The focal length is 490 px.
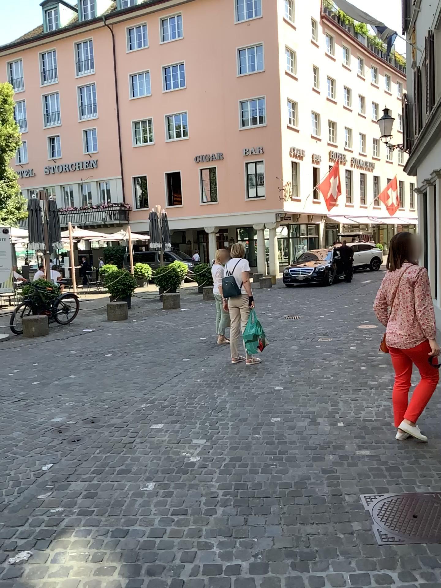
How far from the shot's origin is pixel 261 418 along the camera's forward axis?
4496 millimetres

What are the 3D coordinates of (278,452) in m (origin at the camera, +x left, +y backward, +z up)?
(-0.43, -3.72, -1.22)

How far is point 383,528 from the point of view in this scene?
265 cm

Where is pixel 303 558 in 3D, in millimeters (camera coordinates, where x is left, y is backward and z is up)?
(-408, -2449, -1328)

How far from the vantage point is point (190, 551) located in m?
2.58

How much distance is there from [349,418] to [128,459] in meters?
1.94

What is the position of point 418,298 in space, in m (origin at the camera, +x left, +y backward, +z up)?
(-1.43, -3.56, -0.05)

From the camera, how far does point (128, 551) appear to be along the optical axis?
8.57 ft

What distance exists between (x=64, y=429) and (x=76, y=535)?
1808 millimetres

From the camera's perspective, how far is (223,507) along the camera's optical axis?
2973mm

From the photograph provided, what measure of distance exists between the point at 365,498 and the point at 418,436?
3.27 ft

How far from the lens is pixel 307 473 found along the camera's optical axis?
335 cm

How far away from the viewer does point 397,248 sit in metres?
3.61

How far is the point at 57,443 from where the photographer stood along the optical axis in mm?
4156

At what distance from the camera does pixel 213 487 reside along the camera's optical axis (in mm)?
3240
